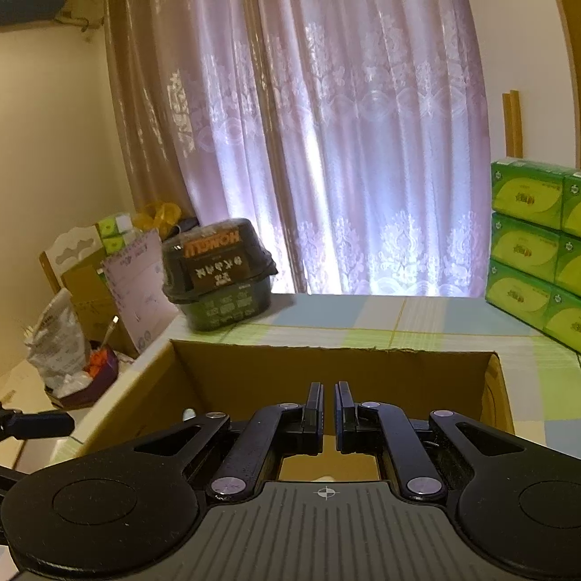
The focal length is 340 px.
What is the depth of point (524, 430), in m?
0.36
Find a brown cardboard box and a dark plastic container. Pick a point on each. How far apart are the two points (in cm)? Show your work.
Brown cardboard box: at (236, 380), depth ≈ 38.3 cm
Dark plastic container: at (218, 269), depth ≈ 60.4 cm
Offset in the image plane ≈ 18.6 cm
Depth offset = 60.4 - 38.3 = 22.1 cm
Straight-line distance = √(offset in the image plane² + depth offset²) = √(18.6² + 22.1²) = 28.9 cm
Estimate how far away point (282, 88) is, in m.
1.13
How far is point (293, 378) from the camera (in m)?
0.36
